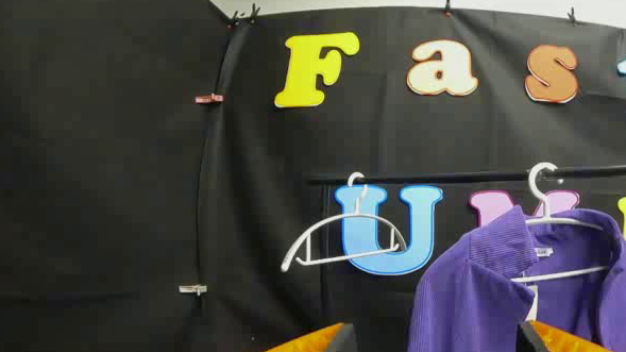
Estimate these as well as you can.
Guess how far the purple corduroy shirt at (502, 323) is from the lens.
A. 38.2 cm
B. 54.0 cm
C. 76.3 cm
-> A
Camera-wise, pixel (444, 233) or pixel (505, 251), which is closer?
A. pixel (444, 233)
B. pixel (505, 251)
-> B
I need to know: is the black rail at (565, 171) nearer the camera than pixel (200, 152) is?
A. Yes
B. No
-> A
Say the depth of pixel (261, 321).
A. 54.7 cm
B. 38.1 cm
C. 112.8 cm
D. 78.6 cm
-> C
